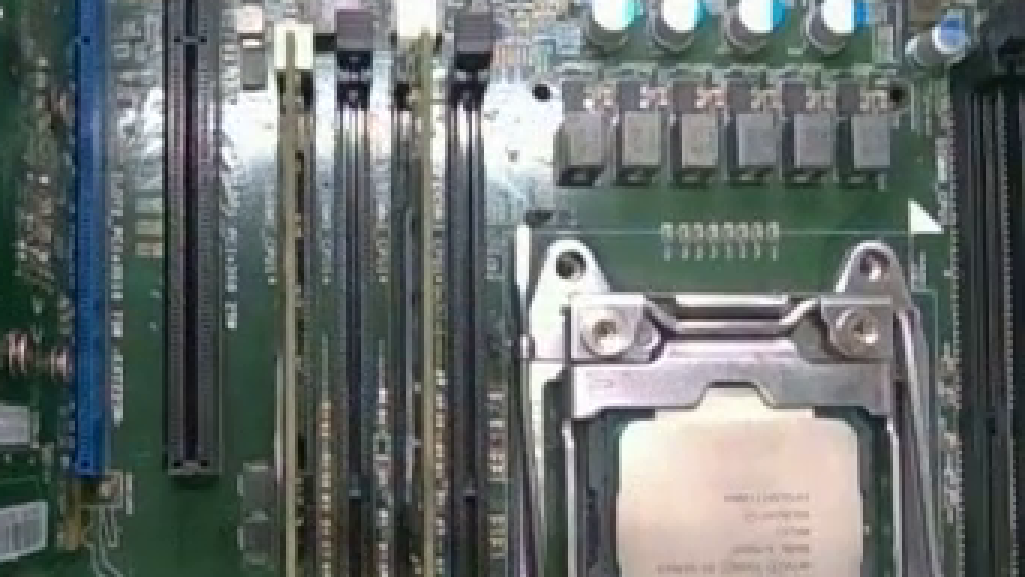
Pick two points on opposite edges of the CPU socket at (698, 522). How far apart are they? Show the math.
True size ≈ 7.5 cm
Edges: (518, 522), (936, 522)
Size in the image = 936 − 518 = 418 px
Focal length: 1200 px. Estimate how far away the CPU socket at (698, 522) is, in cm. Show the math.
Distance = focal length × true size / size in the image = 1200 × 7.5 / 418 = 21.5 cm
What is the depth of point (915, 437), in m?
0.21
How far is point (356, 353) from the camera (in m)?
0.21
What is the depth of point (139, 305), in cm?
21.4
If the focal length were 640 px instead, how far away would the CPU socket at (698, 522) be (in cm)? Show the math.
Distance = focal length × true size / size in the image = 640 × 7.5 / 418 = 11.5 cm
